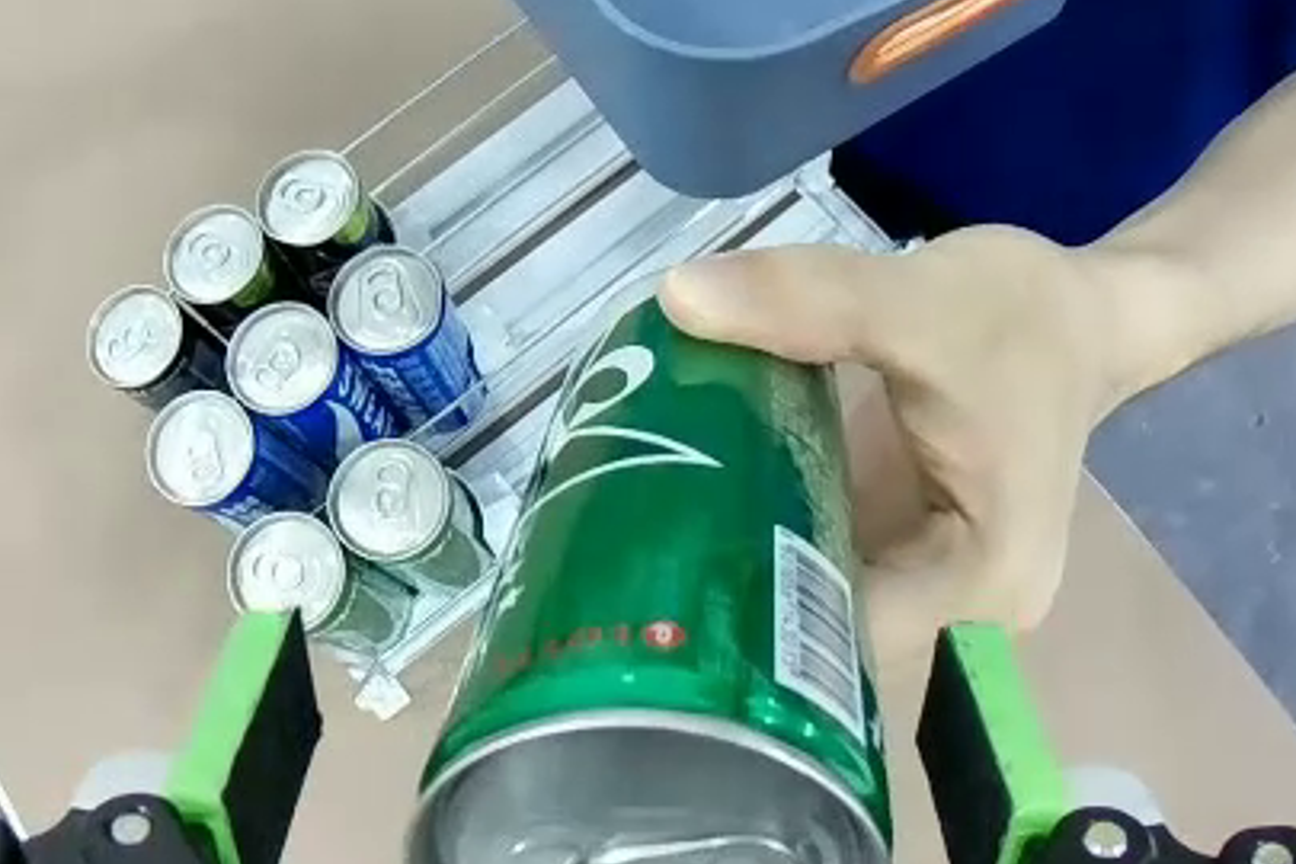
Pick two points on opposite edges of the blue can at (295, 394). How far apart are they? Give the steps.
Actual size ≈ 4.6 cm
Endpoints: (264, 418), (349, 355)
Size in pixels = √((349 - 264)² + (418 - 355)²) = 106 px
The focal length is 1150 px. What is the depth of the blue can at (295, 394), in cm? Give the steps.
Depth = focal length × actual size / size in pixels = 1150 × 4.6 / 106 = 49.9 cm
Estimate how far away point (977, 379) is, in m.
0.207
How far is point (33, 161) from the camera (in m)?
0.711
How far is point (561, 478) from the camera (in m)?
0.160
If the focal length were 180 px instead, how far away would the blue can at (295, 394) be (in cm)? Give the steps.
Depth = focal length × actual size / size in pixels = 180 × 4.6 / 106 = 7.8 cm
